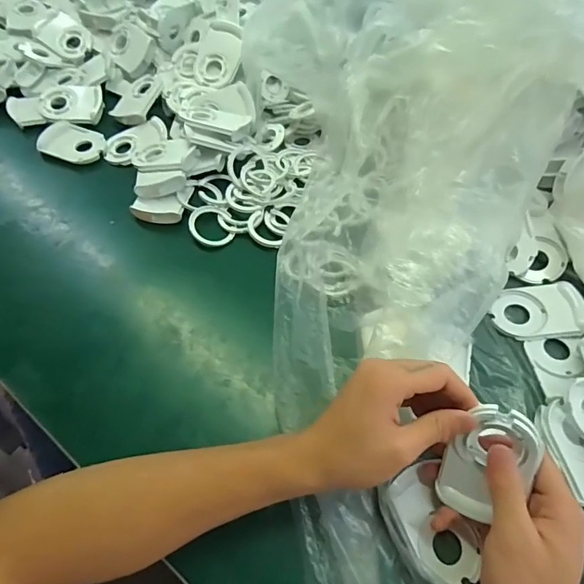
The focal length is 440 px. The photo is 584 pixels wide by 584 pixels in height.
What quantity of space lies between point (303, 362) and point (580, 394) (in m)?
0.23

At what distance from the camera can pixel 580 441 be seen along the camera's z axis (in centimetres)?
36.3

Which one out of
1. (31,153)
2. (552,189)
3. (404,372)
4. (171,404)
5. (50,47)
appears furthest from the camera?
(50,47)

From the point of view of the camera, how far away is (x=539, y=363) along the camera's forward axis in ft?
1.33

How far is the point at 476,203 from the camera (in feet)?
1.28

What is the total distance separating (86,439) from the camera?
37.2 cm

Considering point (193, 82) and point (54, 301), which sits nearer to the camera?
point (54, 301)

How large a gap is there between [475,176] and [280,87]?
32.9 centimetres

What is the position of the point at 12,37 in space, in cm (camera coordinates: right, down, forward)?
(-41.8, -37.9, 66.7)

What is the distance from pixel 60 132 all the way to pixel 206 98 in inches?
7.68

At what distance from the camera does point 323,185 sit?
434 millimetres

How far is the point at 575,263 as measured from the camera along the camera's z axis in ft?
1.44

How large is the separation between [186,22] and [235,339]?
49.8 centimetres

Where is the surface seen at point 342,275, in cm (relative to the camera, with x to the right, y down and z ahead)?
(5.0, -1.5, 44.0)

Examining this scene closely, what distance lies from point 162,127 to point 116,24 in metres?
0.21

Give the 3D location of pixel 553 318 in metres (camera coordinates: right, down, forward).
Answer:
(0.251, 0.026, 0.429)

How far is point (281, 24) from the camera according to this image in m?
0.56

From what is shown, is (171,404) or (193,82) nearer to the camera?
(171,404)

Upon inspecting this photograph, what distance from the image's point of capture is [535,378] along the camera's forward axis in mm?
398

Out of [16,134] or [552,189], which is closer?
[552,189]

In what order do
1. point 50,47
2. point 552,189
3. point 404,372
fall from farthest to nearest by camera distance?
point 50,47 > point 552,189 > point 404,372

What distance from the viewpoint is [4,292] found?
458 mm

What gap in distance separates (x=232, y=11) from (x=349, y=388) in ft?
1.89
